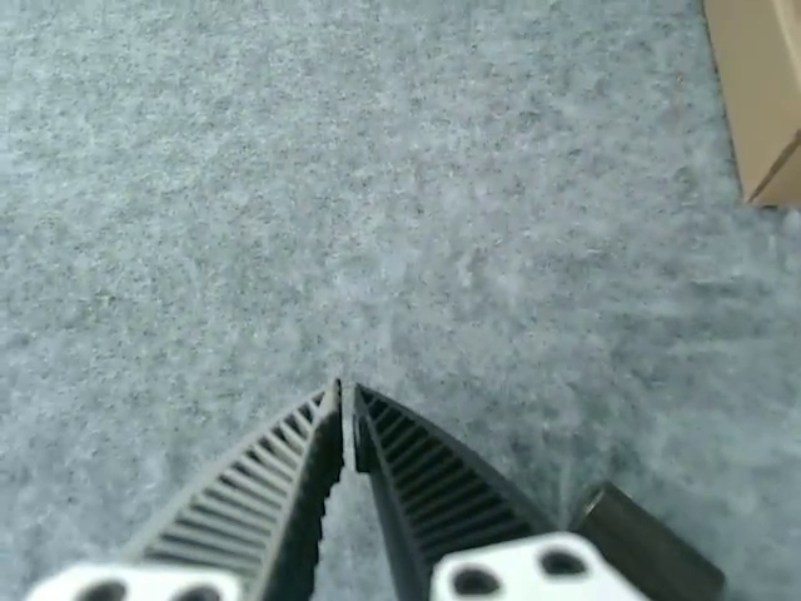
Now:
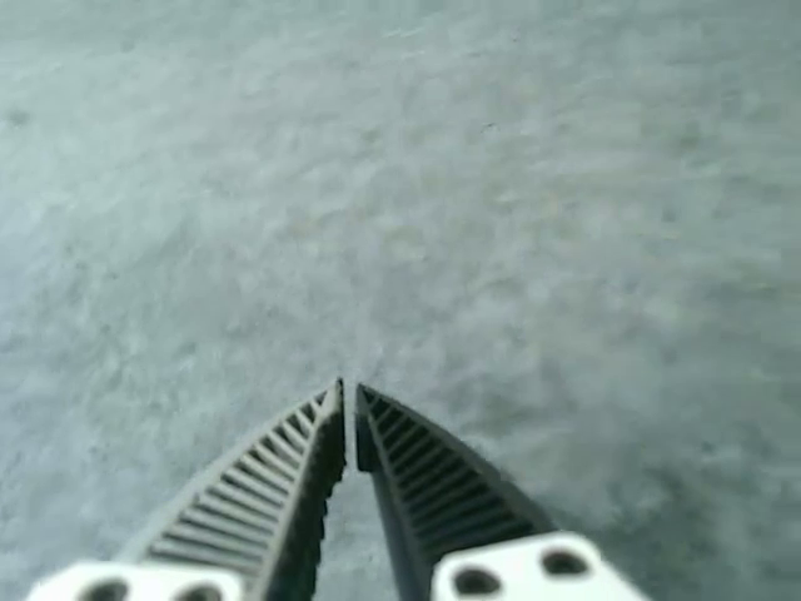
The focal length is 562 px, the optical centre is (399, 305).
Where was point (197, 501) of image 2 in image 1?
on the gripper
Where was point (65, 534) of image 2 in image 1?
out of view
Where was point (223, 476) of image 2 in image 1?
on the gripper
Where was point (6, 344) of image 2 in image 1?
out of view
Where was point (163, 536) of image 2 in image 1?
on the gripper
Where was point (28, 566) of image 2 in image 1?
out of view
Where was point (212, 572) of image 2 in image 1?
on the gripper
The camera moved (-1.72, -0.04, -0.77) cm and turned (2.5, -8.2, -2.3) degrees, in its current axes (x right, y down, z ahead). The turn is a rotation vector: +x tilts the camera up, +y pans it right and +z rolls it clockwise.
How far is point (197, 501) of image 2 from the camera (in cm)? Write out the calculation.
In image 1: it moves with the camera, so can't triangulate
Depth by eye: about 9.0 cm
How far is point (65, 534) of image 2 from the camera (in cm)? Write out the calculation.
In image 1: out of view, so can't triangulate
Depth by eye: about 18.5 cm
